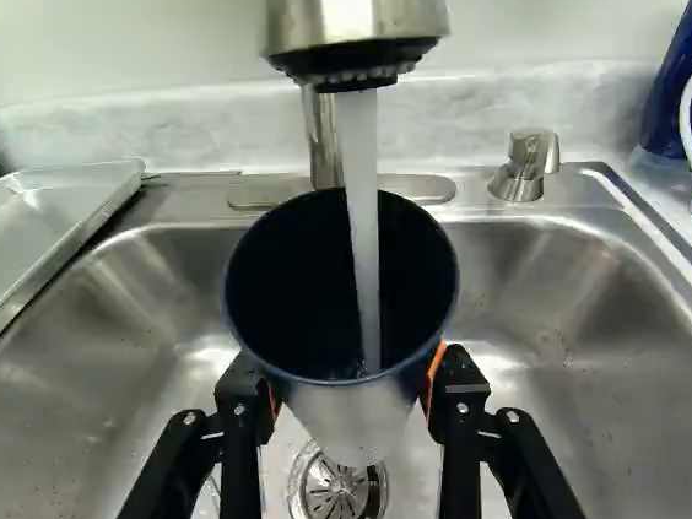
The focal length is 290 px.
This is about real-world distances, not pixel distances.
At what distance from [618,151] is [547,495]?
1.425 feet

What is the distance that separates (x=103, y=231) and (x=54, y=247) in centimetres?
6.6

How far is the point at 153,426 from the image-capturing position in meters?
0.360

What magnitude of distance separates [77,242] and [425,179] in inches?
14.65

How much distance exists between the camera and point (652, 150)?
12.63 inches

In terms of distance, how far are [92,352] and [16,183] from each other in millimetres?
317

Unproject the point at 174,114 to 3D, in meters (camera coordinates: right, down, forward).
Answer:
(-0.217, -0.182, 0.388)

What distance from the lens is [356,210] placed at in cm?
11.1

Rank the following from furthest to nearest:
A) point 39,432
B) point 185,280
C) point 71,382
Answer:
point 185,280 > point 71,382 > point 39,432

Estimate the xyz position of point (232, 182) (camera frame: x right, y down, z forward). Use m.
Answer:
(-0.147, -0.099, 0.392)

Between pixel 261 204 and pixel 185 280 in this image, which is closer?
pixel 261 204

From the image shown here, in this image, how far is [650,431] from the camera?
0.213 metres

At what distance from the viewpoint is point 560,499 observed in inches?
3.25

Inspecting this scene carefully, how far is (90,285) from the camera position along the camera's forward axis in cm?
30.3

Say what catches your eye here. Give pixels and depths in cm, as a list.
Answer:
- drain [334,496]: 31.5 cm
- running faucet [355,12]: 7.0 cm
- sink [106,344]: 31.4 cm

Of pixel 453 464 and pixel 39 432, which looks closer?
pixel 453 464

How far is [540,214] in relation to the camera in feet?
0.970

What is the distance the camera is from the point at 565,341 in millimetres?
312
